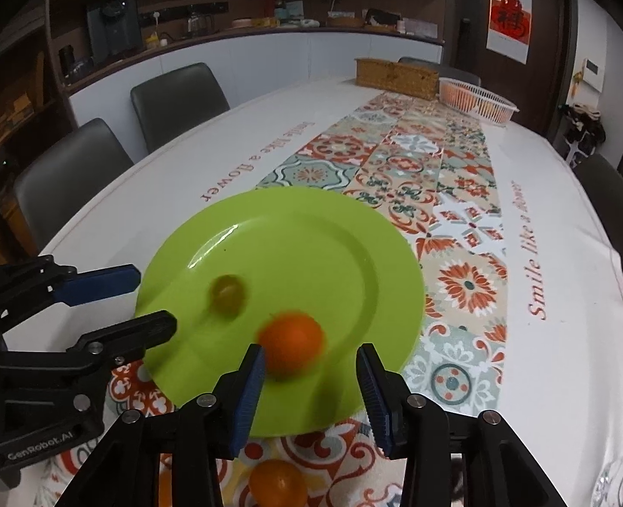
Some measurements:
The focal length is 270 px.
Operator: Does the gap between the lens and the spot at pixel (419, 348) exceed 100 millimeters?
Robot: yes
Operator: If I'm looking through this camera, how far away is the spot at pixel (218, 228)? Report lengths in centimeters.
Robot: Depth: 23.5 centimeters.
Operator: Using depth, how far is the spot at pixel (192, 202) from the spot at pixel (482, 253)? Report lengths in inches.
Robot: The distance is about 12.9 inches.
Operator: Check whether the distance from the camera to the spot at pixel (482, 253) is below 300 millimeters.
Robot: yes
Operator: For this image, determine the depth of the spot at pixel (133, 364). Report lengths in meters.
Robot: I'd estimate 0.159 meters.
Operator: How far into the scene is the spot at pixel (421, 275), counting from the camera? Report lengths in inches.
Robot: Its depth is about 7.1 inches.
